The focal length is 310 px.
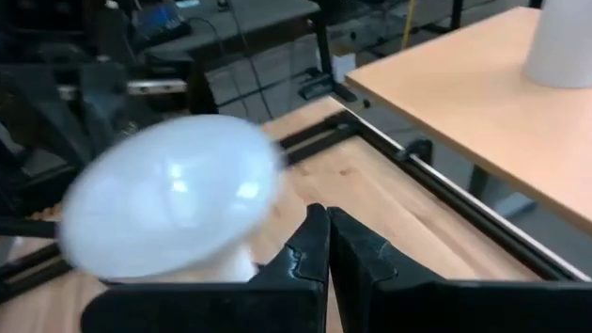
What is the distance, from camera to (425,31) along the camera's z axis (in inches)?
115.27

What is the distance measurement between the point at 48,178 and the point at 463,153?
2.42 meters

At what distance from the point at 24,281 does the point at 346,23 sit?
10.959 feet

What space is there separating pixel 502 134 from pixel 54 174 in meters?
2.52

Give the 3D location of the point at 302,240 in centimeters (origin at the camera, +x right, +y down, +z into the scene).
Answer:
(0.2, 1.9, 7.7)

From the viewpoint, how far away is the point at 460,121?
0.65m

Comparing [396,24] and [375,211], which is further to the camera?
[396,24]

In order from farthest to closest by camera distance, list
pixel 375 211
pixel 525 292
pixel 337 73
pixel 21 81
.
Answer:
pixel 337 73 → pixel 375 211 → pixel 21 81 → pixel 525 292

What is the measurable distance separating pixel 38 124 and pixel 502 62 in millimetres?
970

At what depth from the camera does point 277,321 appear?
0.04 meters

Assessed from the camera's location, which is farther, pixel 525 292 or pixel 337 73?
pixel 337 73

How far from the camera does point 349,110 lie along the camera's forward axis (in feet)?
2.27

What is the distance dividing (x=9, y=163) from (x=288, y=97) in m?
2.01

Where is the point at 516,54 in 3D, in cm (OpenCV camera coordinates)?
(60.4, -30.8, 81.7)

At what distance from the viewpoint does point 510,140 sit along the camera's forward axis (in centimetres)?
57.5

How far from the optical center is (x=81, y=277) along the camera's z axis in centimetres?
51.2

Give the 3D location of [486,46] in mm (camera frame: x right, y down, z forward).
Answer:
(565, -356, 887)

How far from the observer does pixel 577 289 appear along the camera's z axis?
34mm

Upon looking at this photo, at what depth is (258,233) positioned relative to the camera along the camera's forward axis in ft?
1.66

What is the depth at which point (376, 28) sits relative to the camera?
10.025 feet

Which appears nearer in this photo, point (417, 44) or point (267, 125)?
point (267, 125)

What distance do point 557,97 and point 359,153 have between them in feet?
1.50

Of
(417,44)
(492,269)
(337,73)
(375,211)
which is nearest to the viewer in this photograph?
(492,269)
